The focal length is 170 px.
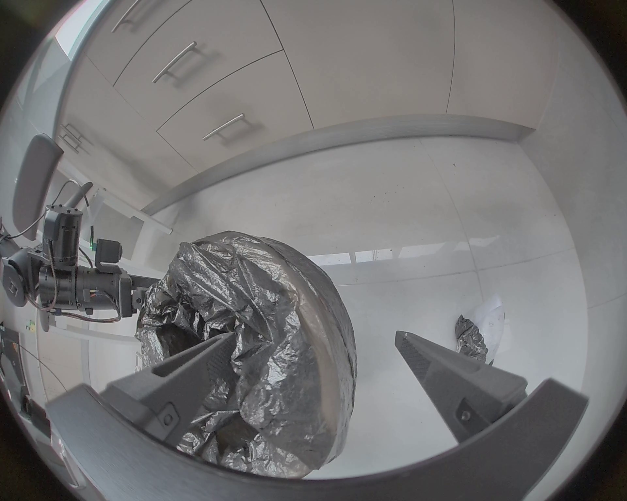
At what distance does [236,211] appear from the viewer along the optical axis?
53.8cm

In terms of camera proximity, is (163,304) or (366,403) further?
(366,403)

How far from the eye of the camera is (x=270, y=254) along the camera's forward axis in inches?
5.10

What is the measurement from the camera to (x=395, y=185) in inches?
15.75

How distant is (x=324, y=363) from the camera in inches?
3.44

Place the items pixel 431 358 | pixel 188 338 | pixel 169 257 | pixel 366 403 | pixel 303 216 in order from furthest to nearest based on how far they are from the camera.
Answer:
pixel 169 257, pixel 303 216, pixel 366 403, pixel 188 338, pixel 431 358

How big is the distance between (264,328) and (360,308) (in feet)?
0.838

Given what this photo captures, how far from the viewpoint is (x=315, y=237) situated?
0.411m

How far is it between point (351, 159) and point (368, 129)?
0.113m

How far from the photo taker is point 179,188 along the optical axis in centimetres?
65.7

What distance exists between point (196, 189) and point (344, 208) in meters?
0.718

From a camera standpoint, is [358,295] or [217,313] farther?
[358,295]

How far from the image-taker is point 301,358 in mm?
89

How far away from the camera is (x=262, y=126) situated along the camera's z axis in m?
0.397

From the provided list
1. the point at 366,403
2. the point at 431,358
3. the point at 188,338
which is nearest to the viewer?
the point at 431,358

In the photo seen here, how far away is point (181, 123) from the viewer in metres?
0.338

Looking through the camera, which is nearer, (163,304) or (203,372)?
(203,372)

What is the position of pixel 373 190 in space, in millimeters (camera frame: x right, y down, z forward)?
(156, -157, 413)

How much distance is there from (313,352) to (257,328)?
45mm

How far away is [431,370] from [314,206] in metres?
0.428

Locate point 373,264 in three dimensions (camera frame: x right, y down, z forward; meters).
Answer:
(0.128, 0.028, 0.346)

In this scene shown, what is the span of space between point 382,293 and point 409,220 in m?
0.181

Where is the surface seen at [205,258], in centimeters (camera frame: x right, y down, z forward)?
(-10.3, 0.7, 14.4)
